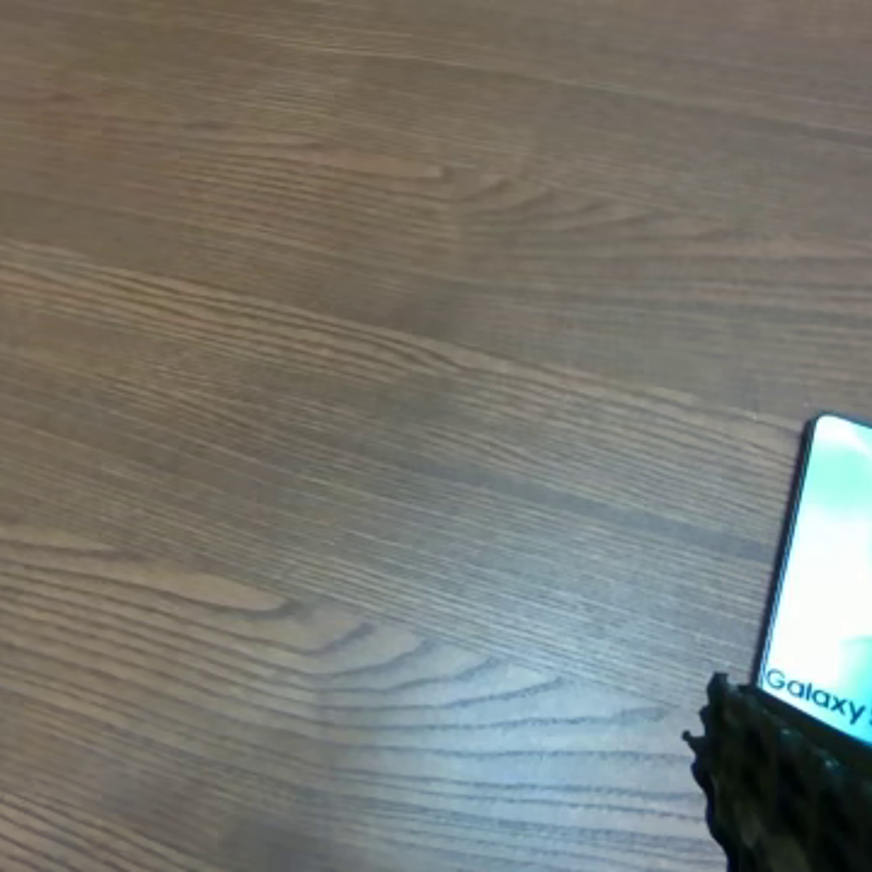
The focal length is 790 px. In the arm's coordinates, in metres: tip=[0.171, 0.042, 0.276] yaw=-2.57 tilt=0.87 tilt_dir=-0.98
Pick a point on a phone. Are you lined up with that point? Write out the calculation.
Phone: pixel (853, 655)
Where the gripper would land if it went straight down: (349, 764)
Gap right in the picture ≈ 0.231 m
Gap up in the picture ≈ 0.047 m
Picture right, in the arm's axes = (cos(yaw), sin(yaw)) = (cos(-2.57), sin(-2.57)) = (-0.841, -0.541)
Picture up, in the arm's axes = (-sin(yaw), cos(yaw)) = (0.541, -0.841)
Move = gap right * picture right + gap up * picture up = 0.231 * (-0.841, -0.541) + 0.047 * (0.541, -0.841) = (-0.169, -0.164) m
Goal = tip + move = (0.171, 0.042) + (-0.169, -0.164) = (0.002, -0.122) m
Length of the move = sqrt((-0.169)^2 + (-0.164)^2) = 0.235 m
Lined up (within 0.02 m)? 0.235 >= 0.02, so no
